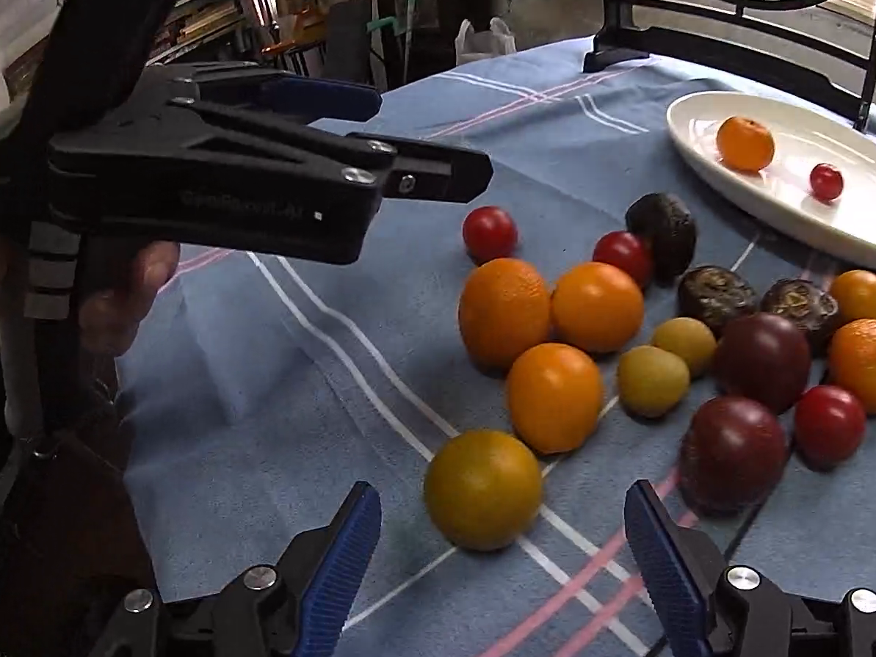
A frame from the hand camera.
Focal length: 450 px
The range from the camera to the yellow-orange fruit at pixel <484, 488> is 12.7 cm.
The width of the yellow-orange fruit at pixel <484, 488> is 3.7 cm.
